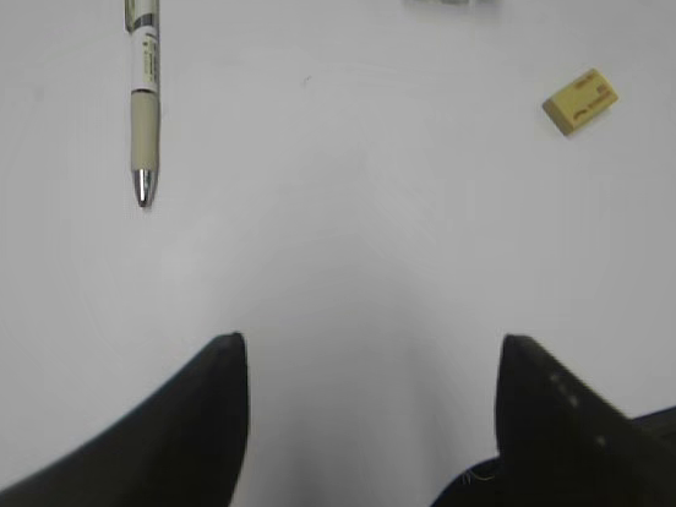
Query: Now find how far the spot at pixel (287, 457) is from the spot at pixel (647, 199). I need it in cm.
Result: Approx. 22.2 cm.
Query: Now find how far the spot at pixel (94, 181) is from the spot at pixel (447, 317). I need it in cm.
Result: Approx. 17.5 cm.
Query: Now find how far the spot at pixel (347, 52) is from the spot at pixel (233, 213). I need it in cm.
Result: Approx. 10.3 cm.
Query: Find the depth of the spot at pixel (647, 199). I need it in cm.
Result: Approx. 31.2 cm.
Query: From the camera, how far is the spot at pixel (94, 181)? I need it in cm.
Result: Approx. 27.9 cm.
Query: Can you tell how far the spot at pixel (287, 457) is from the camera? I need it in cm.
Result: Approx. 26.9 cm.
